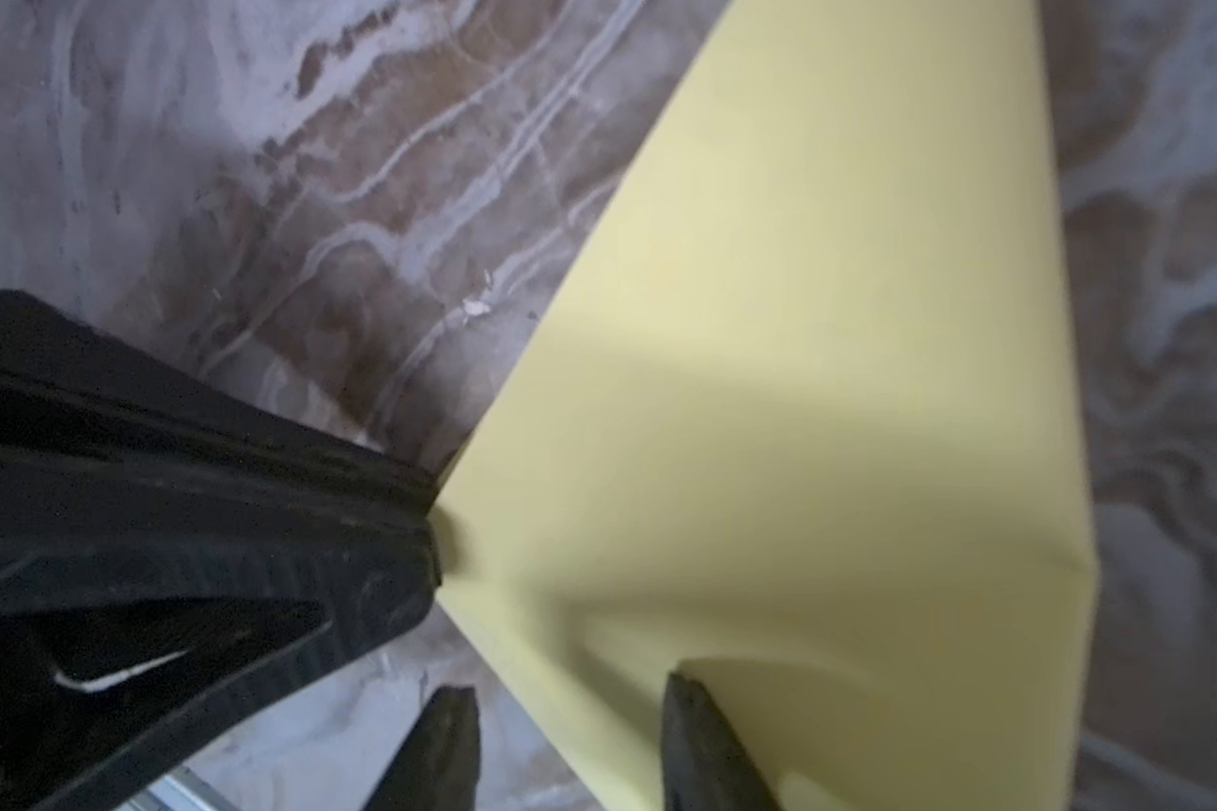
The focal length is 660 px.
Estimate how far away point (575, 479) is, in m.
0.103
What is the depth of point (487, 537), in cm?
11.1
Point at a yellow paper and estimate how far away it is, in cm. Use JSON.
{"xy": [764, 487], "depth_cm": 9.0}
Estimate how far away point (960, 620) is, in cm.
8.2
